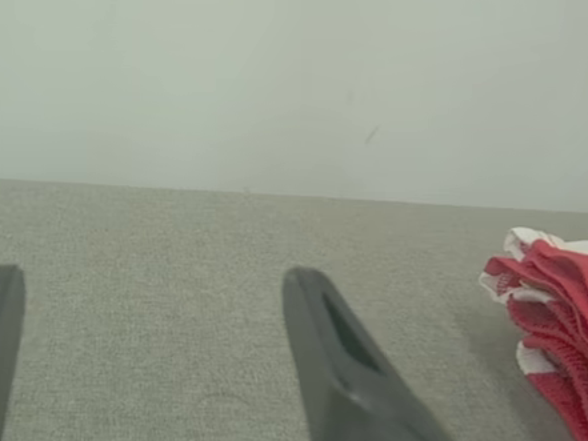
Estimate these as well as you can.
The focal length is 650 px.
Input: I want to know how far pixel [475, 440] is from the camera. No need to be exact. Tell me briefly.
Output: Estimated at 0.29 meters.
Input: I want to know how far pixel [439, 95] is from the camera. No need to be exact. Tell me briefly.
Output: Estimated at 0.72 meters.
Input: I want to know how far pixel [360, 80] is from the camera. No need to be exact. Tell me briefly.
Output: Estimated at 0.69 meters.
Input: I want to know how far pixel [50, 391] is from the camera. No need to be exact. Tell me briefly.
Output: Estimated at 0.26 meters.
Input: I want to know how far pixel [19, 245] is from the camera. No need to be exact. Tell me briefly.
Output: Estimated at 0.36 meters.
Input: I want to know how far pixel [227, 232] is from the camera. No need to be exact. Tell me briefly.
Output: Estimated at 0.42 meters.
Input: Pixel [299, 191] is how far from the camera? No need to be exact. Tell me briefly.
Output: It's roughly 0.73 meters from the lens.
